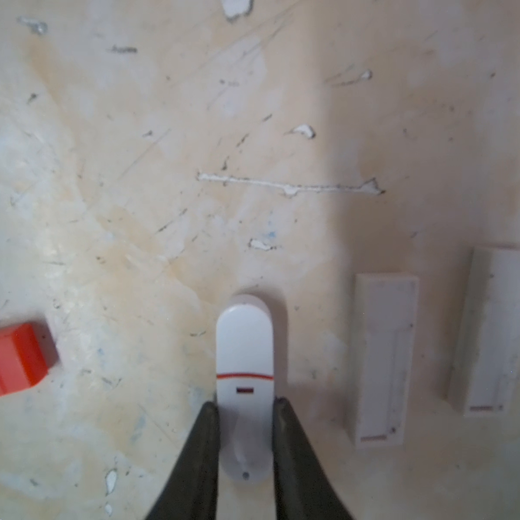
Query: If the loose red cover at 7,360 were pushed to the right in the image, would it end up nearer the photo's centre?
Result: Yes.
Query: From the point of view of a person staring straight into this camera, is the loose red cover at 7,360 toward their right or left?
Result: Right.
